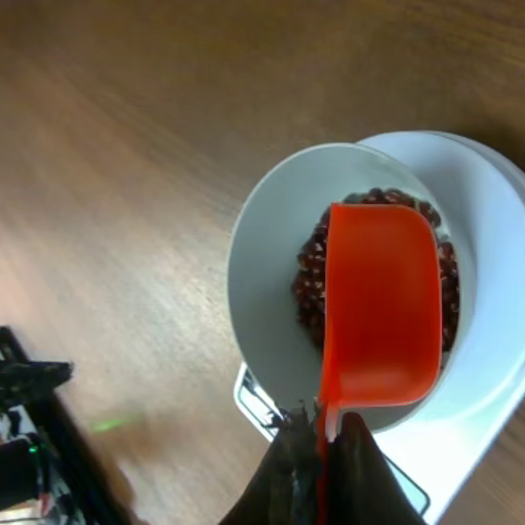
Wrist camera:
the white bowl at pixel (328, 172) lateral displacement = Left 3 mm.
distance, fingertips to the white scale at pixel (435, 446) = 161 mm.
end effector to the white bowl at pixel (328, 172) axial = 141 mm.
